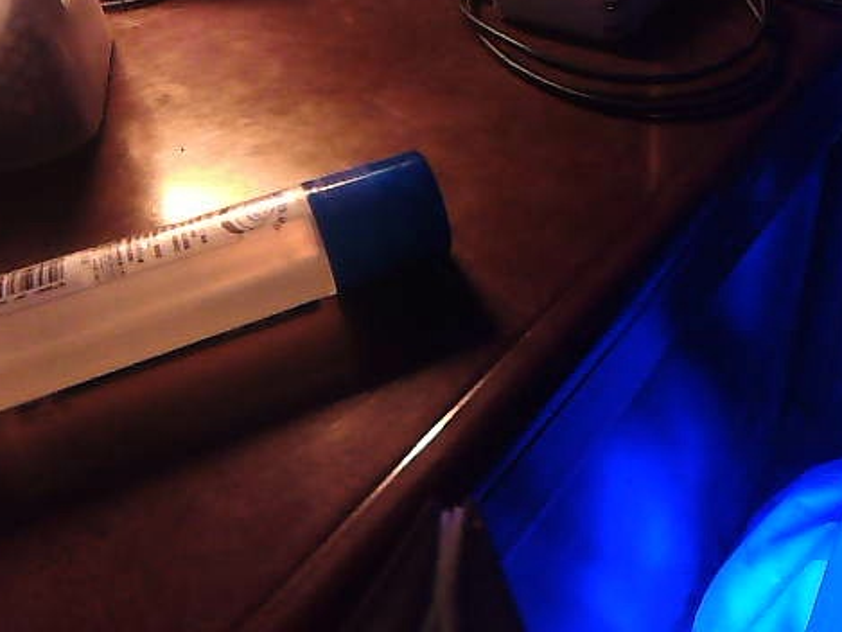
Operator: When packing items in order from the camera's right side to its left side, would the gripper be packed before the liquid glue seen at <176, 291>?
Robot: yes
Operator: Sweeping sideways from the photo's centre, which direction gets you to the edge without ever passing the liquid glue seen at <176, 291>, left or right?
Robot: right
